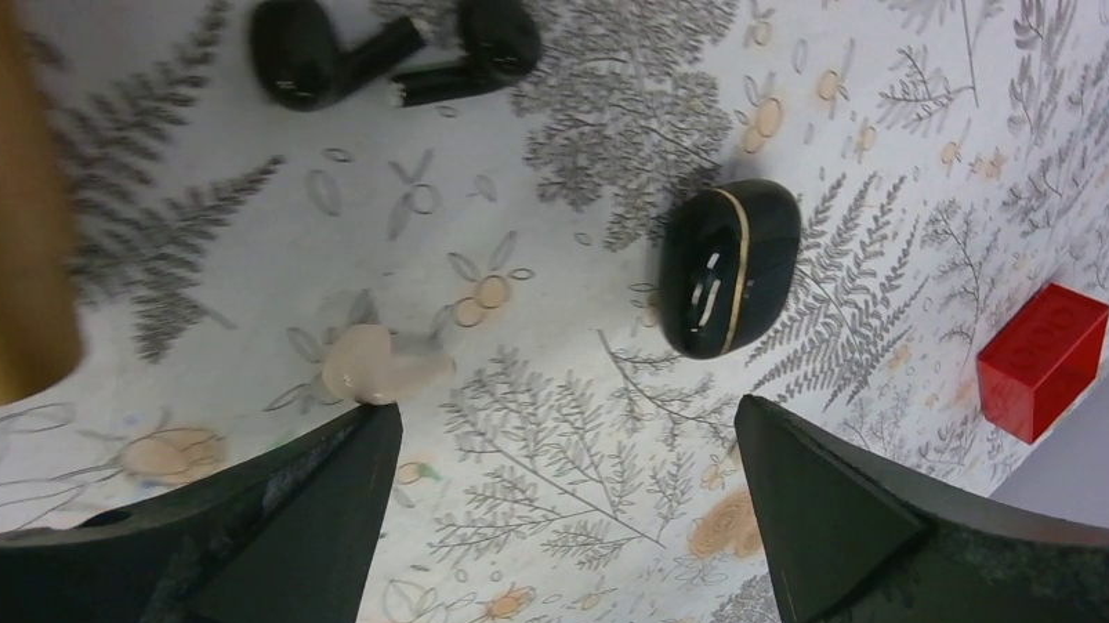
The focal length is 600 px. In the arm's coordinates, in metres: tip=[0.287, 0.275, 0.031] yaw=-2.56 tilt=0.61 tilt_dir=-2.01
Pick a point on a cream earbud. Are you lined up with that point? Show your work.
Cream earbud: at (372, 373)
Going straight down, the gripper lands at: (518, 357)
Offset right in the image ≈ -0.040 m
Offset up in the image ≈ 0.012 m (measured parallel to the ground, though from here the point appears below the landing spot)
Image right, in the arm's axes = (cos(yaw), sin(yaw)) = (cos(-2.56), sin(-2.56)) = (-0.836, -0.549)
Image up, in the arm's axes = (-sin(yaw), cos(yaw)) = (0.549, -0.836)
Move = offset right · image right + offset up · image up = -0.040 · (-0.836, -0.549) + 0.012 · (0.549, -0.836) = (0.040, 0.012) m
Target = tip + move = (0.287, 0.275) + (0.040, 0.012) = (0.327, 0.287) m
Length of the move = √(0.040² + 0.012²) = 0.042 m
Lined up (within 0.02 m)? 0.042 ≥ 0.02, so no
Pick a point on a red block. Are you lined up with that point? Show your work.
Red block: at (1039, 359)
Going straight down, the gripper lands at: (518, 357)
Offset right in the image ≈ 0.314 m
Offset up in the image ≈ -0.101 m
Image right, in the arm's axes = (cos(yaw), sin(yaw)) = (cos(-2.56), sin(-2.56)) = (-0.836, -0.549)
Image up, in the arm's axes = (-sin(yaw), cos(yaw)) = (0.549, -0.836)
Move = offset right · image right + offset up · image up = 0.314 · (-0.836, -0.549) + (-0.101) · (0.549, -0.836) = (-0.318, -0.088) m
Target = tip + move = (0.287, 0.275) + (-0.318, -0.088) = (-0.031, 0.187) m
Length of the move = √((-0.318)² + (-0.088)²) = 0.330 m
Lined up (within 0.02 m)? 0.330 ≥ 0.02, so no
